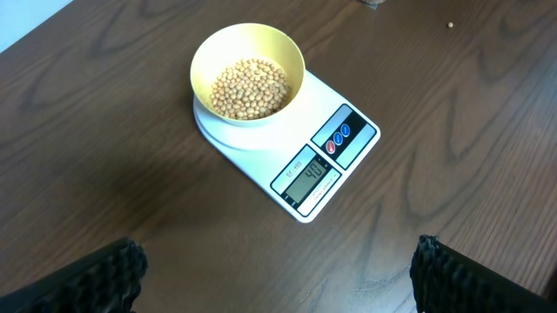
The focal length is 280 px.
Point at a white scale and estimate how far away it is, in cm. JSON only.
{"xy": [298, 155], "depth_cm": 32.9}
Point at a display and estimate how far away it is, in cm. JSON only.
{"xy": [306, 181], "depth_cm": 32.3}
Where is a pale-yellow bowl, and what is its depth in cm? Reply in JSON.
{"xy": [244, 40], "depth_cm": 32.5}
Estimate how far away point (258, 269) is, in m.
0.308
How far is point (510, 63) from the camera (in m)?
0.404
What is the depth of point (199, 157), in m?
0.349
